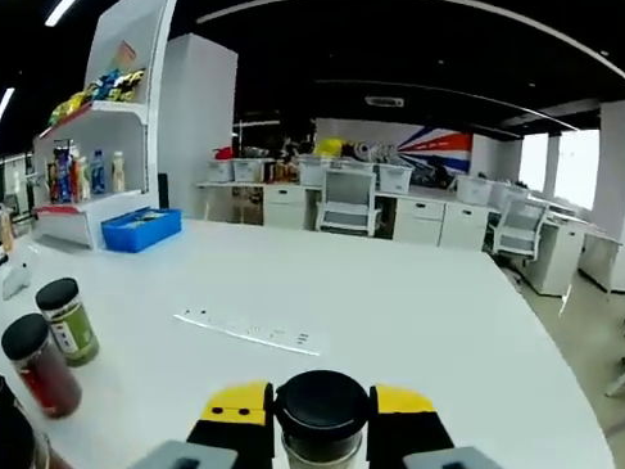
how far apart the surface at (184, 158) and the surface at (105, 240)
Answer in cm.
209.8 cm
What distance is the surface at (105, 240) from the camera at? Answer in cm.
75.4 cm
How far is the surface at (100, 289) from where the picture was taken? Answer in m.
0.505 m
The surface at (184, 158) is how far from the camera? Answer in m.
2.576 m
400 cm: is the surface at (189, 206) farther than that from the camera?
No
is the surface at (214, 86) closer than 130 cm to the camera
No
